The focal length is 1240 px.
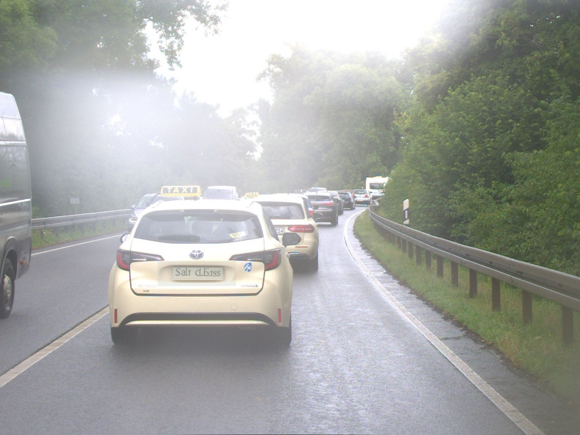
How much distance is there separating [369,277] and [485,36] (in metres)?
8.91

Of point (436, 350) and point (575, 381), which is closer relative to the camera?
point (575, 381)

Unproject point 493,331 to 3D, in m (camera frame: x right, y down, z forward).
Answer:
(2.05, 1.14, 12.55)

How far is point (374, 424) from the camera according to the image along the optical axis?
815cm

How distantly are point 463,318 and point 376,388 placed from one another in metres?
5.34

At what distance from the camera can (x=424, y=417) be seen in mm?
8390

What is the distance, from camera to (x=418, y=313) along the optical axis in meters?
15.7

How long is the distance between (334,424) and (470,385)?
6.57 feet

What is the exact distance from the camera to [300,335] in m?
11.3

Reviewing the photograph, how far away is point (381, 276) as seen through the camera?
22.5 m

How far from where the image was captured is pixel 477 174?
28847 mm

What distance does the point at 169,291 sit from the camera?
1109 cm

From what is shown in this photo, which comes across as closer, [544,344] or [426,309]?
[544,344]

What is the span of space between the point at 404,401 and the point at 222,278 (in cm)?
267

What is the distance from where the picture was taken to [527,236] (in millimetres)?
20206

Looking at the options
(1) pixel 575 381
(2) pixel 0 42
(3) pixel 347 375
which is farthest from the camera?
(2) pixel 0 42

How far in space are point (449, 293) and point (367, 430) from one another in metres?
9.56

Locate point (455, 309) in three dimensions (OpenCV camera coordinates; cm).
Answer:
(208, 115, 1564)

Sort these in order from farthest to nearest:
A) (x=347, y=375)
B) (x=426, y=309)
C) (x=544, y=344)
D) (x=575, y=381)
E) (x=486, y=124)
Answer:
(x=486, y=124)
(x=426, y=309)
(x=544, y=344)
(x=347, y=375)
(x=575, y=381)

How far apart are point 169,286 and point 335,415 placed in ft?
9.75

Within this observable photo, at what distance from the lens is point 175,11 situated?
78.2 m

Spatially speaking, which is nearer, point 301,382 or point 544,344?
point 301,382

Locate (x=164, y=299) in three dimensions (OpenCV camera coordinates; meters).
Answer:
(-1.13, 0.72, 11.08)
